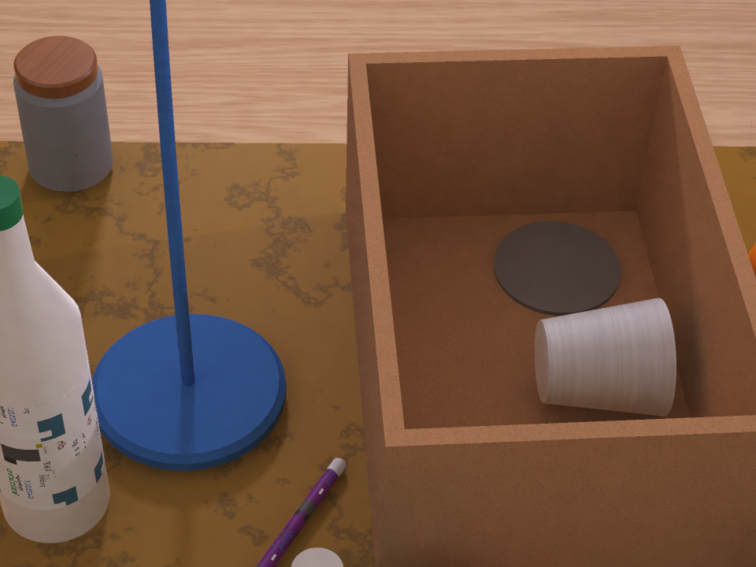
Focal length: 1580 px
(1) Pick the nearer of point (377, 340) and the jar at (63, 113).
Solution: point (377, 340)
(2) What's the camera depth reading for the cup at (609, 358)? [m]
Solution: 1.13
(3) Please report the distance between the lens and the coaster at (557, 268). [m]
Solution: 1.29
